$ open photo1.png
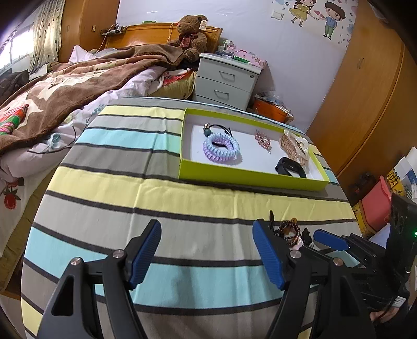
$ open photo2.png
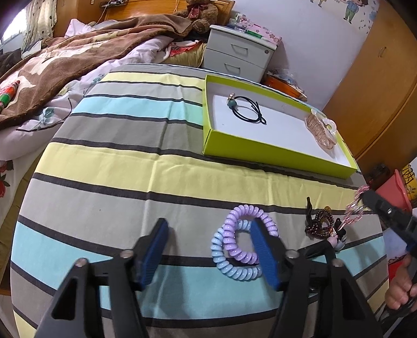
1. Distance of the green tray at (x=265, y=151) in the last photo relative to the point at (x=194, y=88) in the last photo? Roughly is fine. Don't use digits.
seventeen centimetres
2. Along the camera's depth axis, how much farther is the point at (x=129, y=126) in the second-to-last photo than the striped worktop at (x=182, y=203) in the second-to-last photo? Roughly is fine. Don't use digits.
eight centimetres
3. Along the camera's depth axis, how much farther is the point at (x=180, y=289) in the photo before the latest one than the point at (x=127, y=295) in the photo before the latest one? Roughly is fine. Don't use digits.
eight centimetres
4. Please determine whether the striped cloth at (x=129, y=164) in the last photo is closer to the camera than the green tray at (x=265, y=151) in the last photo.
yes
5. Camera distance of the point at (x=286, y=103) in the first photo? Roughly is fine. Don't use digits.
one hundred twenty-one centimetres
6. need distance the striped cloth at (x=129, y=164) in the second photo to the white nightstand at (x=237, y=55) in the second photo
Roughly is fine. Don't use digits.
ninety-seven centimetres
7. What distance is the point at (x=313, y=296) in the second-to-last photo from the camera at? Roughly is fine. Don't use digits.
thirteen centimetres
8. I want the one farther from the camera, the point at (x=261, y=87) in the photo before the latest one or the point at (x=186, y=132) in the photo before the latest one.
the point at (x=261, y=87) in the photo before the latest one
